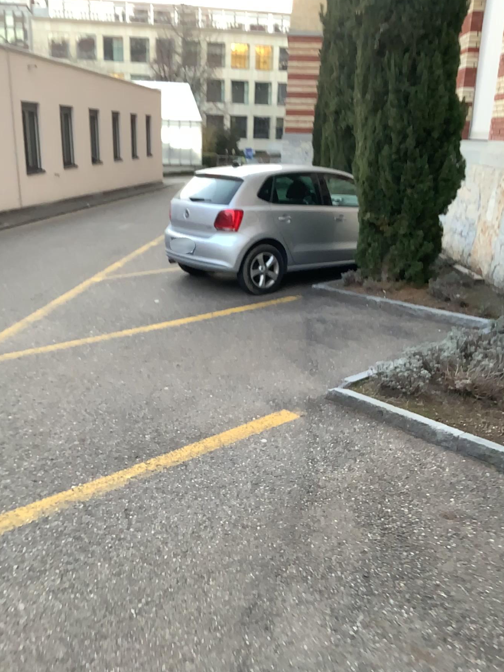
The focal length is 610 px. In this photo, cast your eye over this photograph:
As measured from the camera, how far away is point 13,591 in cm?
223

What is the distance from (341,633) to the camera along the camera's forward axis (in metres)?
2.07

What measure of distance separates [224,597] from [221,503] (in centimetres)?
62

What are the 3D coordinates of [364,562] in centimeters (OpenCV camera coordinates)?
(44, 90, 242)

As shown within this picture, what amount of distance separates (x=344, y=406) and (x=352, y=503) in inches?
43.0

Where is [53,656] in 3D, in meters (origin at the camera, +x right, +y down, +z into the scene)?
(-0.64, 1.04, 1.96)

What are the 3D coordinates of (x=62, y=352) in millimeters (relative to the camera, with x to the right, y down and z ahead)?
(-1487, 128, 4753)

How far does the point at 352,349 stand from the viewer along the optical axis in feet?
16.0

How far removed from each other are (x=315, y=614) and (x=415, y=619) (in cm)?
35

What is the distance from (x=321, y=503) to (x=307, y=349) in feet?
7.13

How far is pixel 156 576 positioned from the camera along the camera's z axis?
2.33 metres

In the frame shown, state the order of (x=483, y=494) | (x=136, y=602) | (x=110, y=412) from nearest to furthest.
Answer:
1. (x=136, y=602)
2. (x=483, y=494)
3. (x=110, y=412)

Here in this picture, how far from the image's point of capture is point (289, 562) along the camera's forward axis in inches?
95.4

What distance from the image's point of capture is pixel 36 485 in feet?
9.59

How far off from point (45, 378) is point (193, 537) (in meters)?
2.14

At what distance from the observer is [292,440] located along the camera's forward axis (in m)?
3.44

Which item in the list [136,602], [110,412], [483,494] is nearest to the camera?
[136,602]

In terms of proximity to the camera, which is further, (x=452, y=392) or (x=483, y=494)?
(x=452, y=392)

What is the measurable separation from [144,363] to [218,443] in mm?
1411

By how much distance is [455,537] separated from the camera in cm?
258

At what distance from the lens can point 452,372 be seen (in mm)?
3994
